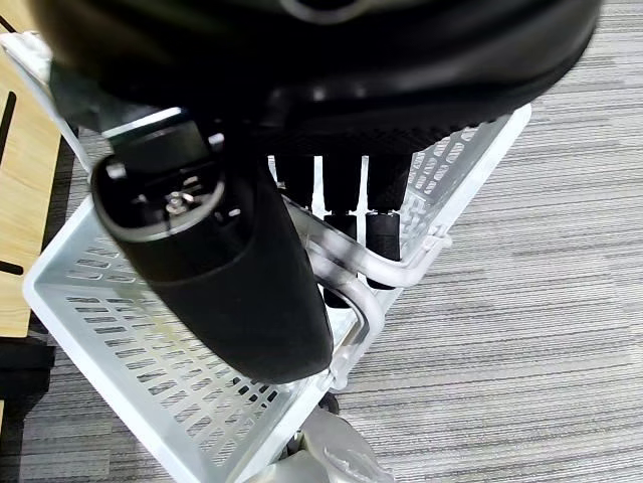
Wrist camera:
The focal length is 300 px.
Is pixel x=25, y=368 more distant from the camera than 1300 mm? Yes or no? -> No.
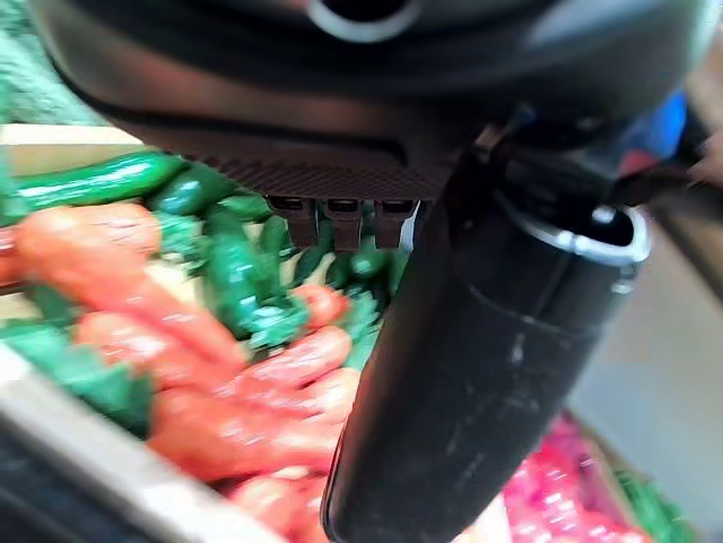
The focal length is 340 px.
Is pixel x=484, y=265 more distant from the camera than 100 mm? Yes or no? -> No.
